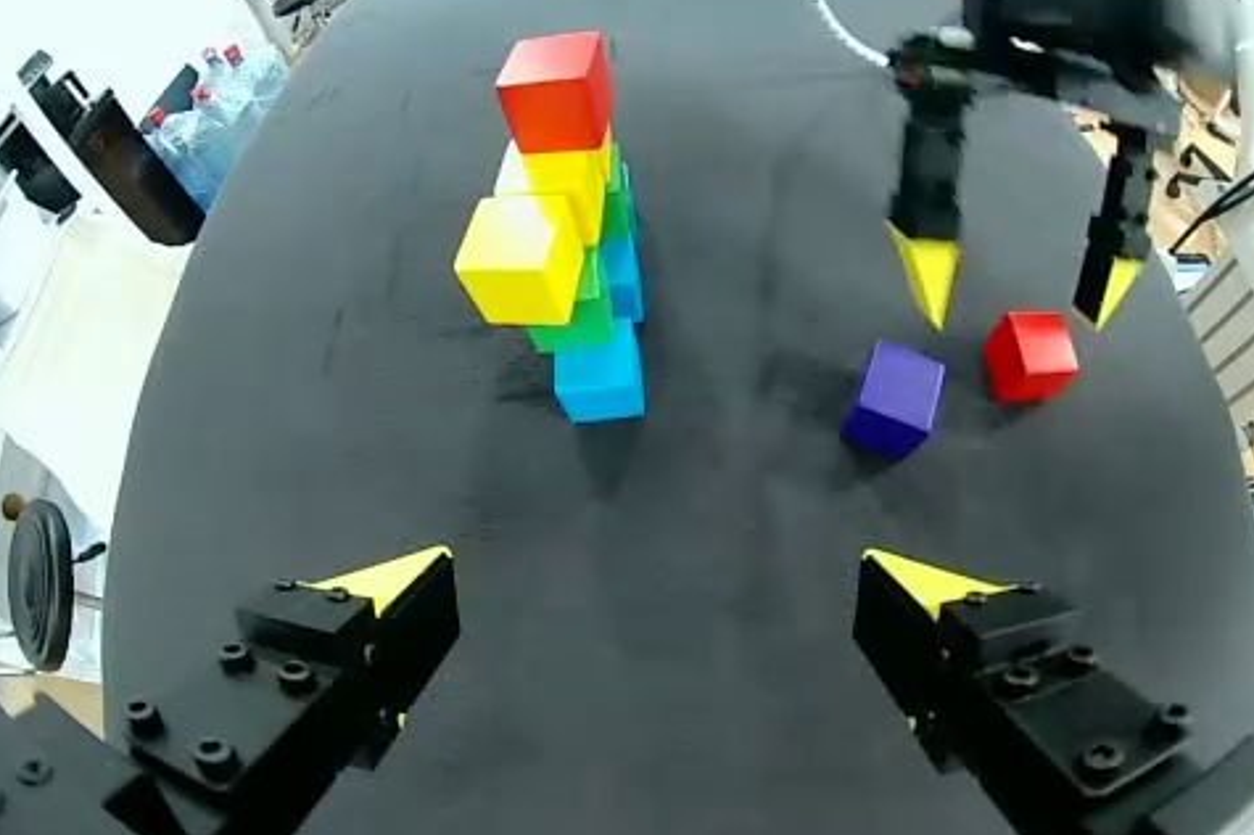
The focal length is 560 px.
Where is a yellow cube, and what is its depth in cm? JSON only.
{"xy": [518, 252], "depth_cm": 15.8}
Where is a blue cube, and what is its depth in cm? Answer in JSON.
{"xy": [595, 381], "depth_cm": 20.2}
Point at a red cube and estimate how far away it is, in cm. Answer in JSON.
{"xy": [555, 80], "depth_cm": 15.2}
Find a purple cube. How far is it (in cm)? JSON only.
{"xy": [896, 408], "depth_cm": 18.7}
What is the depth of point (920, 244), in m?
0.177
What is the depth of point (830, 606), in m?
0.183
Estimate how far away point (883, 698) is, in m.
0.162
